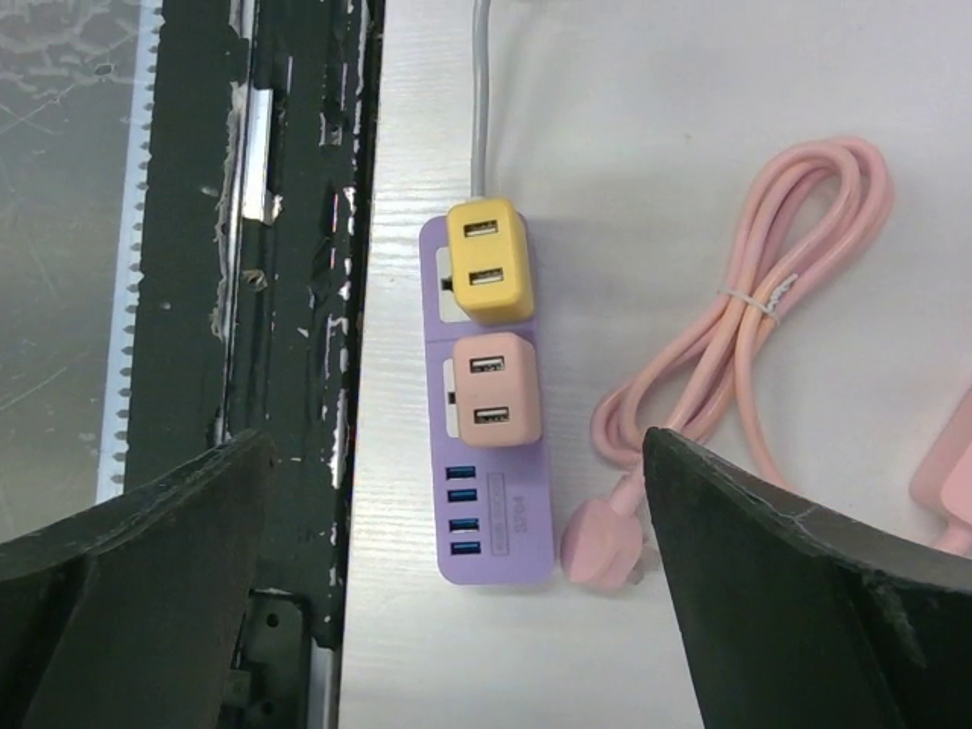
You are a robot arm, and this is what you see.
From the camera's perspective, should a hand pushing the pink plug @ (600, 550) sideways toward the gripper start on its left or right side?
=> Right.
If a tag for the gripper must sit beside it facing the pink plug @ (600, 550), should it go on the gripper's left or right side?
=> Right.
